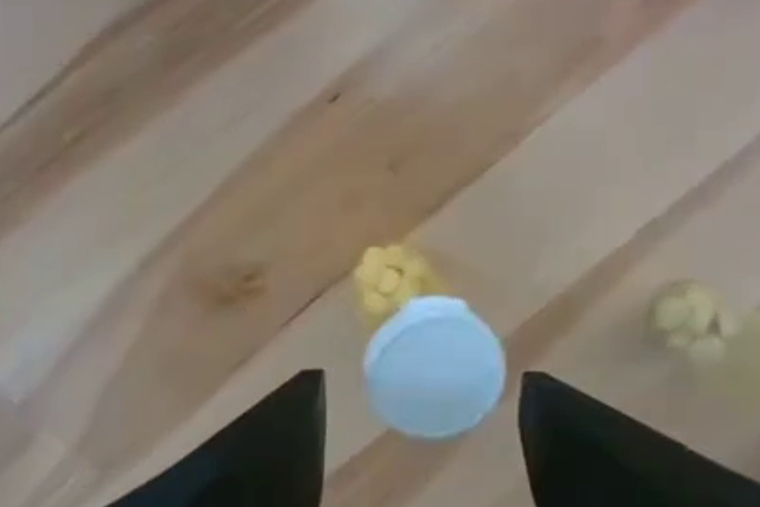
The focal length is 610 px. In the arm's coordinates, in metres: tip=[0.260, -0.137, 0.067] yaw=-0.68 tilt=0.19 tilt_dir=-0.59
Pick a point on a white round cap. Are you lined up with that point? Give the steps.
White round cap: at (434, 368)
Spot straight below the gripper: (421, 389)
Gap right in the picture ≈ 0.003 m
Gap up in the picture ≈ 0.004 m
Picture right, in the arm's axes = (cos(yaw), sin(yaw)) = (cos(-0.68), sin(-0.68)) = (0.778, -0.629)
Picture up, in the arm's axes = (-sin(yaw), cos(yaw)) = (0.629, 0.778)
Move = gap right × picture right + gap up × picture up = 0.003 × (0.778, -0.629) + 0.004 × (0.629, 0.778) = (0.005, 0.001) m
Goal = tip + move = (0.260, -0.137) + (0.005, 0.001) = (0.265, -0.136) m
Length of the move = √(0.005² + 0.001²) = 0.005 m
Lined up (within 0.02 m)? 0.005 < 0.02, so yes
